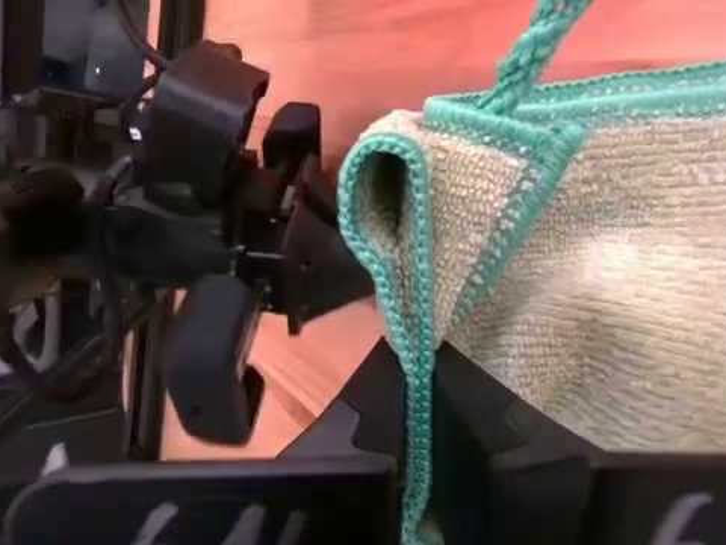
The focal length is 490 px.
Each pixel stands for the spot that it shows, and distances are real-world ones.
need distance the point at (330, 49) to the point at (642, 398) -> That's roughly 26.9 cm.
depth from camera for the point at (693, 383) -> About 13.1 cm from the camera.
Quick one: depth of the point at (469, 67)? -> Its depth is about 22.8 cm.
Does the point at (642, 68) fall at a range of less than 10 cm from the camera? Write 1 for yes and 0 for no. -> 0
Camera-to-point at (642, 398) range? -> Close to 13.7 cm.
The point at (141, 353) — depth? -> Its depth is about 55.6 cm.
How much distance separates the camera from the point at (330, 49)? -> About 31.2 cm.
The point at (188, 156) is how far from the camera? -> The point at (188, 156) sits about 18.5 cm away.
